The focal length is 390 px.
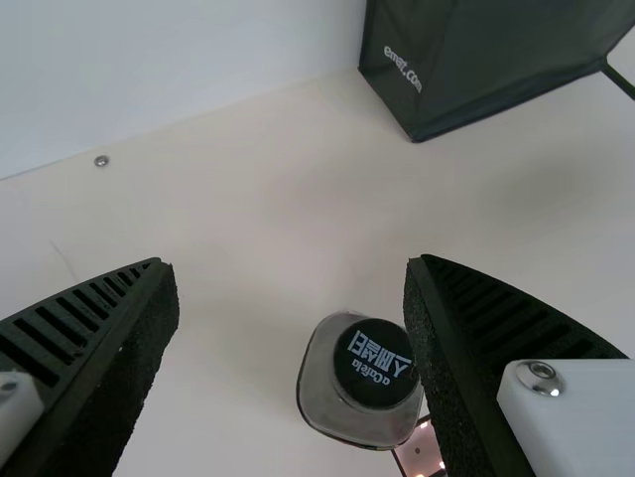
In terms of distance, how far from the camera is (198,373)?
319 mm

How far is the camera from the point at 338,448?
0.297 metres

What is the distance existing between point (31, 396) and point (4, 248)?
0.391 m

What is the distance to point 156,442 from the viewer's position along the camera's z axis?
0.296 meters

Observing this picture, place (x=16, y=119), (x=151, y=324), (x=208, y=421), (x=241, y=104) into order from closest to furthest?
(x=151, y=324)
(x=208, y=421)
(x=16, y=119)
(x=241, y=104)

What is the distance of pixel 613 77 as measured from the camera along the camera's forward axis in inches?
18.86

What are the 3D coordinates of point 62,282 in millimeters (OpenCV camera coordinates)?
(-234, 46, 350)

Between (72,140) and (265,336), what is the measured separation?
28.4 cm

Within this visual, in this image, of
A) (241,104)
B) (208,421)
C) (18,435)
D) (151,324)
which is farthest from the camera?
(241,104)

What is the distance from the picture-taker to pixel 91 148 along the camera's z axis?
1.355 feet

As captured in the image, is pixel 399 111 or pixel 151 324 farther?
pixel 399 111

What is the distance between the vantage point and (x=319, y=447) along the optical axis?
11.69 inches

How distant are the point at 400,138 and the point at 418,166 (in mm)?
40

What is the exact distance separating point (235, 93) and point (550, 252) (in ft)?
1.211

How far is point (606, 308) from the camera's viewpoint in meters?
0.350

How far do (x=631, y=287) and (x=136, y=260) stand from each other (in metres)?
0.465

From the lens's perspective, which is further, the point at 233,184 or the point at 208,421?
the point at 233,184

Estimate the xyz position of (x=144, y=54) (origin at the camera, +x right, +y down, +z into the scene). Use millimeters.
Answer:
(-160, -164, 354)

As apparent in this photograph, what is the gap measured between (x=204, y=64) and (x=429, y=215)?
0.273m

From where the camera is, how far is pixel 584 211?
394mm

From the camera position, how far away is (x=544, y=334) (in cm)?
8.2

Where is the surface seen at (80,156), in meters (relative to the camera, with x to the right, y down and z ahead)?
(-0.253, -0.081, 0.411)
